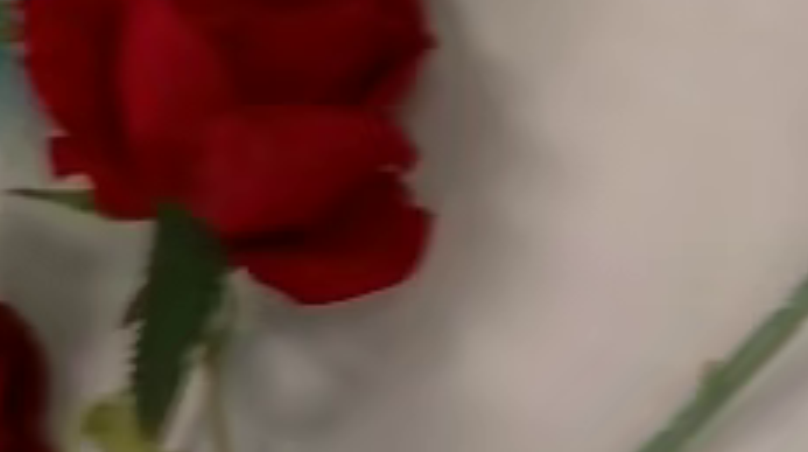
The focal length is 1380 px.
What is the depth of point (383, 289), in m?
0.282
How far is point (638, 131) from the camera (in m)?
0.270
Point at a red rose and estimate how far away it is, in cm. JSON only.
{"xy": [271, 92], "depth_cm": 26.1}
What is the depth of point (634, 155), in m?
0.270
